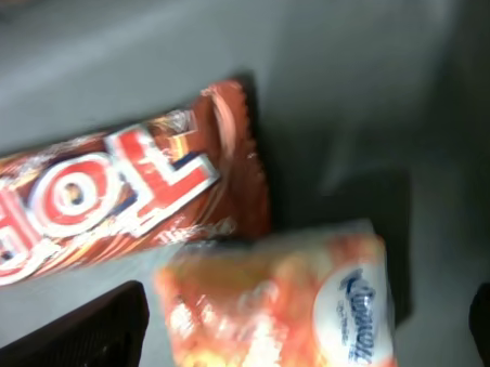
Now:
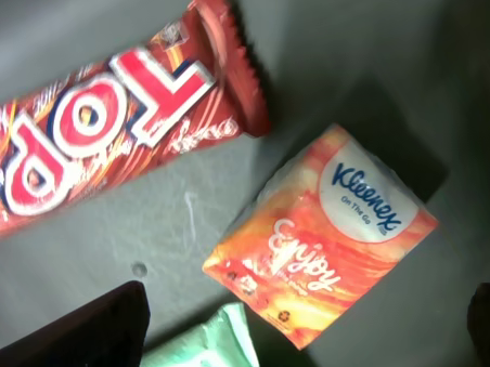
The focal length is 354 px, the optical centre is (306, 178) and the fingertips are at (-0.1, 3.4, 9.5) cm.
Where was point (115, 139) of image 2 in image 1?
[99, 223]
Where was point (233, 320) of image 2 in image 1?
out of view
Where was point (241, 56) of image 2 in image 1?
[249, 150]
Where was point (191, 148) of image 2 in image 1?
[180, 242]
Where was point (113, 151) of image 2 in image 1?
[94, 234]
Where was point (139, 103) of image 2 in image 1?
[132, 190]
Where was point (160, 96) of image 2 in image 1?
[157, 187]
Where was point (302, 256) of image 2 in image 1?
out of view
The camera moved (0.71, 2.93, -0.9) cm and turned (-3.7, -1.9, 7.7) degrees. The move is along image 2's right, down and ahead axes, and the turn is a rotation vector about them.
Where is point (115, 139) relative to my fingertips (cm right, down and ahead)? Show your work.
In image 1: (99, 223)
Lens distortion: small
Corrected for the turn = (99, 223) rotated by (3.7, 1.9, -7.7) degrees = (122, 225)
Disparity in y = 225 - 139 = 86 px
Pixels from centre = 225 - 178 = 47 px
Depth = (focal length × move down - pixels from centre × move ahead) / disparity = (354 × 2.93 - 47 × (-0.9)) / 86 = (1037.22 - (-42.3)) / 86 = 1079.52 / 86 = 12.6 cm
Right of the camera = (x - centre x) × depth / focal length = (115 - 306) × 12.6 / 354 = -6.8 cm
Down from the camera = (y - centre y) × depth / focal length = (139 - 178) × 12.6 / 354 = -1.4 cm
Offset = (right, down, depth) - fingertips = (-6.8, -1.4, 12.6) - (-0.1, 3.4, 9.5) = (-6.7, -4.8, 3.1) cm
Is that point where the fingertips would close? no
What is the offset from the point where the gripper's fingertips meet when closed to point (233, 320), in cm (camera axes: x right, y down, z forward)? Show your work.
In image 1: out of view, so can't triangulate
Depth by eye ≈ 14.7 cm
Right of the camera = (x - centre x) × depth / focal length = (233 - 306) × 14.7 / 354 = -3.0 cm
Down from the camera = (y - centre y) × depth / focal length = (320 - 178) × 14.7 / 354 = 5.9 cm
Offset = (right, down, depth) - fingertips = (-3.0, 5.9, 14.7) - (-0.1, 3.4, 9.5) = (-2.9, 2.5, 5.2) cm
Is that point where the fingertips would close? no
